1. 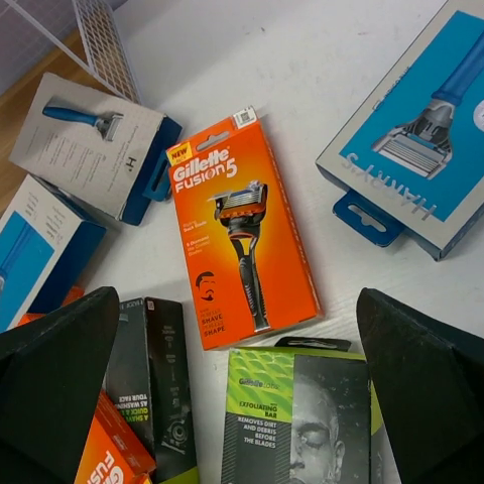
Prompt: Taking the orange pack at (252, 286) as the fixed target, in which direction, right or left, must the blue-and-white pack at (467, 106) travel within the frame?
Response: Left

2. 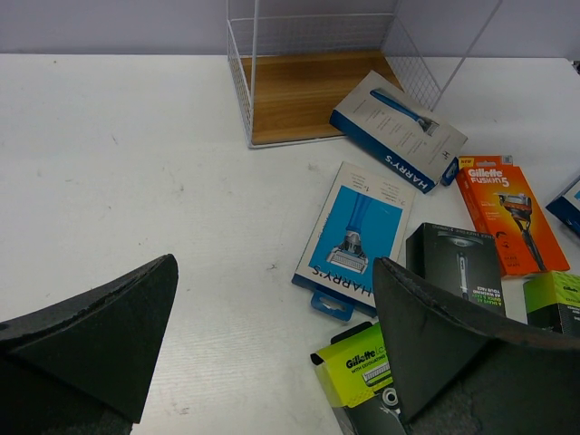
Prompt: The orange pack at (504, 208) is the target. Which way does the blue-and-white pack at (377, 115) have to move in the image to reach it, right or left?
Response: Right

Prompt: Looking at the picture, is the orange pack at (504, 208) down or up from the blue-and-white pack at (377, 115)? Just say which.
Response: Down

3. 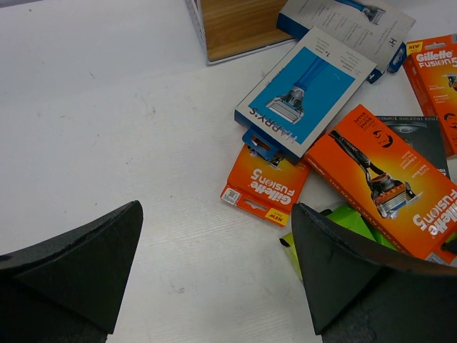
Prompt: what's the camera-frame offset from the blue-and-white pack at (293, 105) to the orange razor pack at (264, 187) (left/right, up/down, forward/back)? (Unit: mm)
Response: 39mm left, 113mm down, 4mm forward

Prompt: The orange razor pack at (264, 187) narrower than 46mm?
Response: No

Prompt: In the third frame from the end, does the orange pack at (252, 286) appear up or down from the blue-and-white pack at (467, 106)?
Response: Down

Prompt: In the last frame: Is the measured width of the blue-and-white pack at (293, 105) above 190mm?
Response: No

